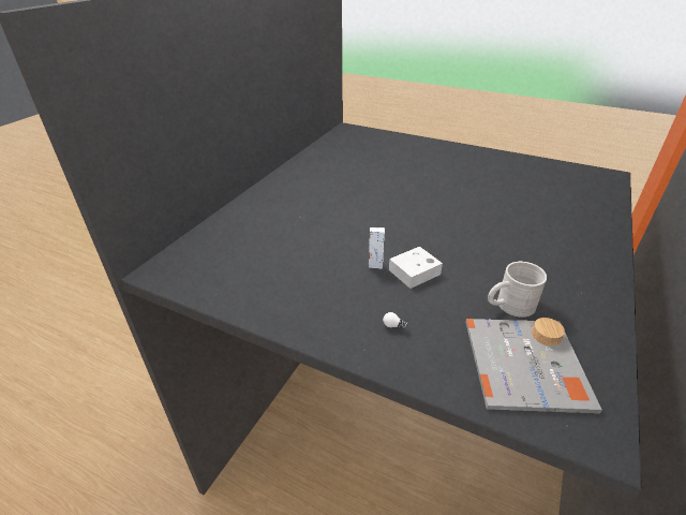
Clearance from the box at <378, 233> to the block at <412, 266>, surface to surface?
0.5 inches.
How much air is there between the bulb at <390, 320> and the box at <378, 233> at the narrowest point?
5.9 inches.
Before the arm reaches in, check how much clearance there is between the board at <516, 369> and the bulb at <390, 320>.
4.2 inches.
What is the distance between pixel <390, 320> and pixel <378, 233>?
7.4 inches.
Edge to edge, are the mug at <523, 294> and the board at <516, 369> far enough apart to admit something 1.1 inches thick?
No.
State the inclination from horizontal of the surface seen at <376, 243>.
90°.
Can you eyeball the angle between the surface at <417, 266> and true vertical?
89°.
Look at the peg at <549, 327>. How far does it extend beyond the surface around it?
0.8 inches.
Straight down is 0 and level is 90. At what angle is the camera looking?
53°.
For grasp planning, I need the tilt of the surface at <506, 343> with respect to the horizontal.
0°.
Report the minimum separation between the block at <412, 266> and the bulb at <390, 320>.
3.9 inches.
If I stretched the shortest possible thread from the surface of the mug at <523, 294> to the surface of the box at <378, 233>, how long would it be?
8.8 inches.
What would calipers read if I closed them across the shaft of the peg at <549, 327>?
1.9 inches.
